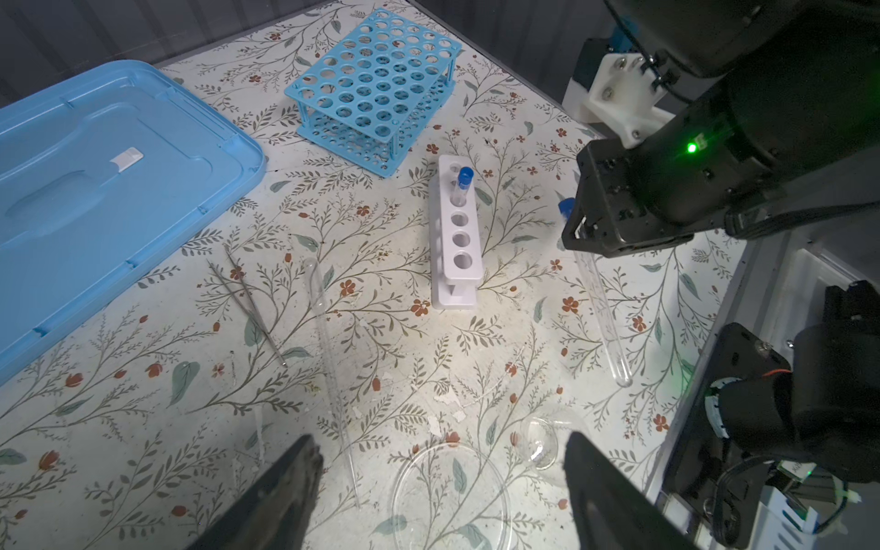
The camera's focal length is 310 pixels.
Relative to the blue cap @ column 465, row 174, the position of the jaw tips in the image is lower.
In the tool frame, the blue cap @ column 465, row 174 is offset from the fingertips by 2.6 cm to the right, 3.9 cm up and 21.9 cm forward.
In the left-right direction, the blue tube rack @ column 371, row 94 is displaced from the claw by 7.3 cm to the left.
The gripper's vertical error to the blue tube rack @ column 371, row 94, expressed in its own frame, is 10.2 cm up.
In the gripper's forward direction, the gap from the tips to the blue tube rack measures 33.6 cm.
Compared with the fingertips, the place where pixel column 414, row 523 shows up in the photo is lower.
